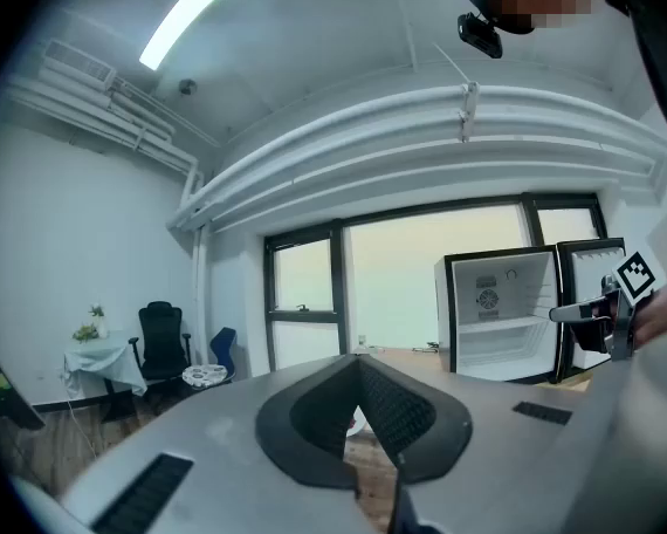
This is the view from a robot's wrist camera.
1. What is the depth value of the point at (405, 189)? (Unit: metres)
Around 1.11 metres.
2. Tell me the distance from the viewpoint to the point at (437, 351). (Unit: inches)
Around 33 inches.
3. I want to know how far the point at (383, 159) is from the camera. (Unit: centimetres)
Around 109 centimetres.
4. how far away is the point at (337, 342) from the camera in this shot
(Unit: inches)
Around 59 inches.
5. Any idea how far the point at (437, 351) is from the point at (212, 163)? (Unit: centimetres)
Around 310 centimetres.
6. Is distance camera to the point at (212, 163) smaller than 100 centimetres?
No.
